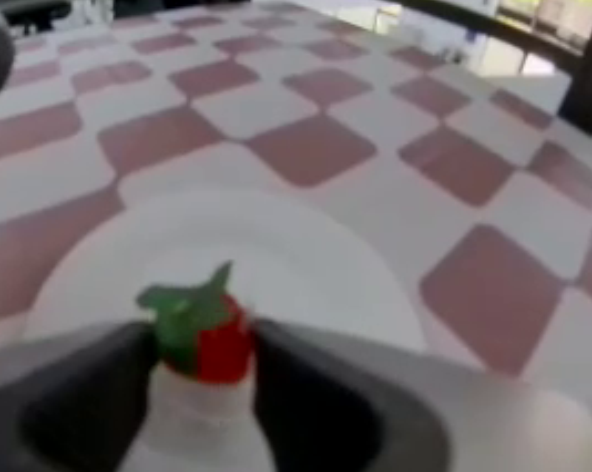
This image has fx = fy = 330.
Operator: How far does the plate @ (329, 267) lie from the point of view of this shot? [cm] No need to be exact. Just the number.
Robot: 16
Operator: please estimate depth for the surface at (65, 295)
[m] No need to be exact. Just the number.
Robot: 0.11
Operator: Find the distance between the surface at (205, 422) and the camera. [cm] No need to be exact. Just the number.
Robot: 11
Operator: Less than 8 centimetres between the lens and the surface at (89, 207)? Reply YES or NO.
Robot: NO.
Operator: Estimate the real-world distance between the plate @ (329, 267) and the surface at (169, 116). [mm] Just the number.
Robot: 167
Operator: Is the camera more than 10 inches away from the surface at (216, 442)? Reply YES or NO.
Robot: NO.
